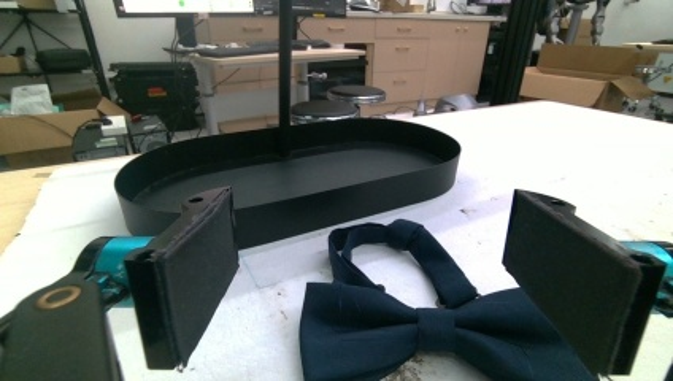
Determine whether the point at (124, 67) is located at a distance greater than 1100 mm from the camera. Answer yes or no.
Yes.
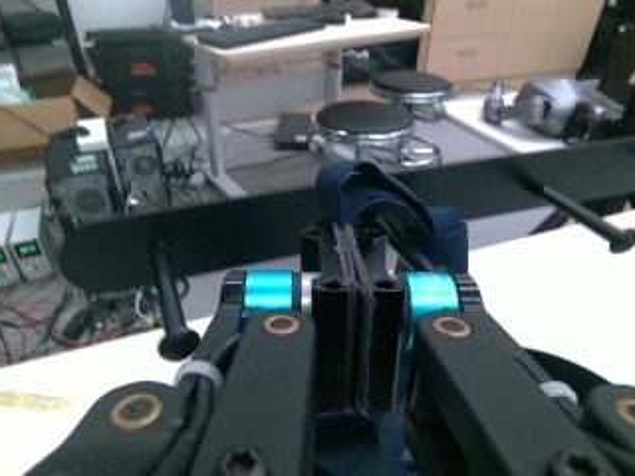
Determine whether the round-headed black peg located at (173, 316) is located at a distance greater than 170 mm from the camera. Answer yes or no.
No.
